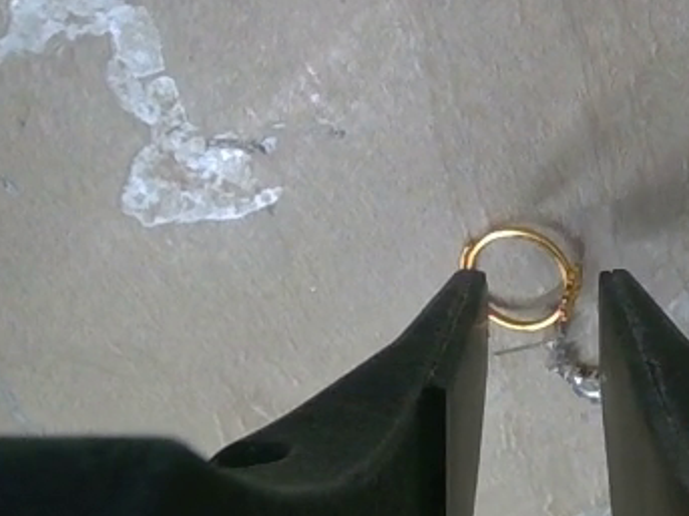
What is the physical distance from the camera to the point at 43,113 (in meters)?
0.183

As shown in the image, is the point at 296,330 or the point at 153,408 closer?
the point at 296,330

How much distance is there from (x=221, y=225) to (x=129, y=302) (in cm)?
3.1

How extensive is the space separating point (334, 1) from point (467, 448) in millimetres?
80

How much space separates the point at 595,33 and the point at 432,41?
28mm

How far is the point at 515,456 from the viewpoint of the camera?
7.35 inches

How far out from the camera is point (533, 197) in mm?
156

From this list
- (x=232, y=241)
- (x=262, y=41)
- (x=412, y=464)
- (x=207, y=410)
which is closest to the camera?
(x=412, y=464)

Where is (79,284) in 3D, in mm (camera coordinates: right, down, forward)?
(-54, 5, 201)

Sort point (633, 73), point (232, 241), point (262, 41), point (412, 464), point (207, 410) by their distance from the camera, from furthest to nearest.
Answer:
point (207, 410) → point (232, 241) → point (262, 41) → point (633, 73) → point (412, 464)

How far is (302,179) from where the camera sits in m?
0.171

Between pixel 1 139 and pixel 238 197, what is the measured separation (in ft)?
0.160

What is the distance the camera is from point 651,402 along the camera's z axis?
85 mm

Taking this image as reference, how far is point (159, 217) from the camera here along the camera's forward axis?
18.6cm

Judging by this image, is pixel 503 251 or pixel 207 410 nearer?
pixel 503 251

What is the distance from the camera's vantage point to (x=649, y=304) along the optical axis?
0.119 m

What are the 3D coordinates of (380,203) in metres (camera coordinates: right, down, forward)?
(0.007, -0.010, 0.168)

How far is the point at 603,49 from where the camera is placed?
0.456 ft

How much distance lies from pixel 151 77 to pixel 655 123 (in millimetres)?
92

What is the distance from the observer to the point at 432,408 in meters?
0.090

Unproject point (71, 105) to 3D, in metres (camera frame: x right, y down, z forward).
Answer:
(-0.050, -0.029, 0.179)

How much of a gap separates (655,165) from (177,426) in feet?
0.406

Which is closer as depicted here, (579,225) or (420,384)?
(420,384)
